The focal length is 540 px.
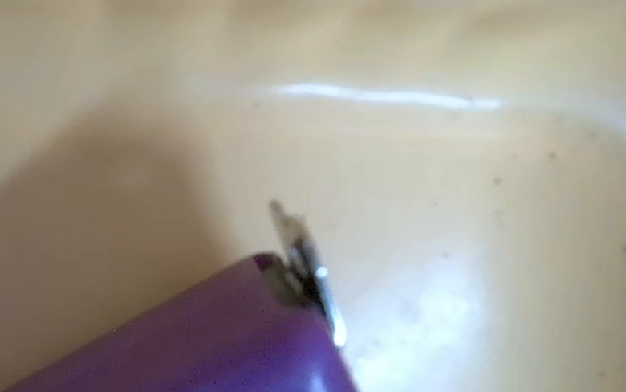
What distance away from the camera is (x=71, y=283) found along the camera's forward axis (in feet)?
0.249

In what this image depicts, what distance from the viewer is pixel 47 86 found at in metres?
0.072

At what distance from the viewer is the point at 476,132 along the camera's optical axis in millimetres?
97

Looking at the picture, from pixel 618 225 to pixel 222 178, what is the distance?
67 millimetres

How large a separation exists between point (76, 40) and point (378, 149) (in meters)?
0.047

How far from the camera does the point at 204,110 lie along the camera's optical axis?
0.264 ft

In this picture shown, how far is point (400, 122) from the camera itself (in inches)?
3.63

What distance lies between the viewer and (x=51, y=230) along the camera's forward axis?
0.074 metres

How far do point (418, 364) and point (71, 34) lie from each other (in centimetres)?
7.6

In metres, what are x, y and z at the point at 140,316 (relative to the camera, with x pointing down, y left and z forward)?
(0.017, 0.025, 0.078)

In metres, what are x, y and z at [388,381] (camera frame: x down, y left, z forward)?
(0.030, -0.013, 0.099)

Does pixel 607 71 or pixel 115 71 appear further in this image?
pixel 607 71

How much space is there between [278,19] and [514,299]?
0.059 meters

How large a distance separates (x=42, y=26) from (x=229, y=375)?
0.051 meters

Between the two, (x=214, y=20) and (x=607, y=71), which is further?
(x=607, y=71)

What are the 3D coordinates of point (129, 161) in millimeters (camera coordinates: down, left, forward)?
(-5, 26, 77)

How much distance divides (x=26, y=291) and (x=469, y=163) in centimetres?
7.1

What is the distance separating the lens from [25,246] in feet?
0.238

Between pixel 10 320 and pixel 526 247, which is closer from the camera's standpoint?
pixel 10 320

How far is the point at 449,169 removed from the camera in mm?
97

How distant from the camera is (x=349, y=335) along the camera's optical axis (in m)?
0.095
